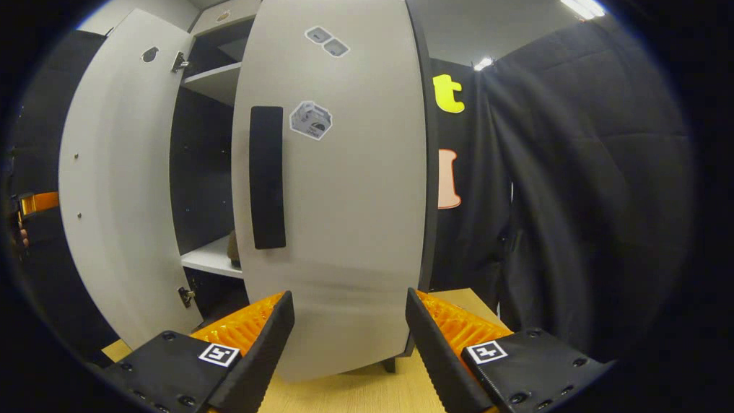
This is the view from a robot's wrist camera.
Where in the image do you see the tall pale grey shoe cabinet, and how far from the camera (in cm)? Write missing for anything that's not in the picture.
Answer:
(210, 79), 33.5 centimeters
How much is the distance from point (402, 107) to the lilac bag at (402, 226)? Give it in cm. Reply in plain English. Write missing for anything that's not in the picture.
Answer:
missing
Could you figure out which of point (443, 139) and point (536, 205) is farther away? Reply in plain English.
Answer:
The more distant is point (443, 139).
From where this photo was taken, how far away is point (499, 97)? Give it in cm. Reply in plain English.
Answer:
95.6 centimeters from the camera.
